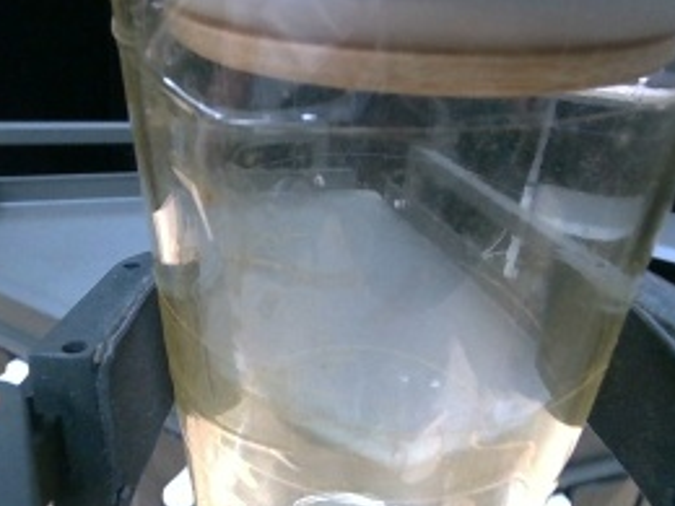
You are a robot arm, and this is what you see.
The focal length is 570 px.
<question>Depth of the point at (x=79, y=193) from the viewer? Use a full sentence.</question>
<answer>The camera sees the point at (x=79, y=193) at a depth of 0.401 m.</answer>
<question>Tell me how far into the scene the point at (x=133, y=182) sits, measured from the camera. Use a full sentence.</question>
<answer>The z-distance from the camera to the point at (x=133, y=182) is 0.413 m.</answer>
<question>Need depth of the point at (x=81, y=450) from the camera. Use a full sentence.</question>
<answer>The camera sees the point at (x=81, y=450) at a depth of 0.070 m.</answer>
<question>In terms of distance to the camera, which is greater: the point at (x=118, y=333) or the point at (x=16, y=310)? Use a full sentence.</question>
<answer>In terms of distance to the camera, between the point at (x=118, y=333) and the point at (x=16, y=310) the larger belongs to the point at (x=16, y=310).</answer>
<question>How far back from the lens is the point at (x=79, y=437)? Use a full sentence.</question>
<answer>The camera is separated from the point at (x=79, y=437) by 0.070 m.</answer>
<question>The point at (x=115, y=94) — depth? Use a full sentence.</question>
<answer>The point at (x=115, y=94) appears at a camera distance of 1.465 m.</answer>
<question>Could you tell me how far apart the point at (x=115, y=94) and the point at (x=133, y=182) really are? Use a full sentence.</question>
<answer>A straight line from the point at (x=115, y=94) to the point at (x=133, y=182) would be 1.196 m long.</answer>
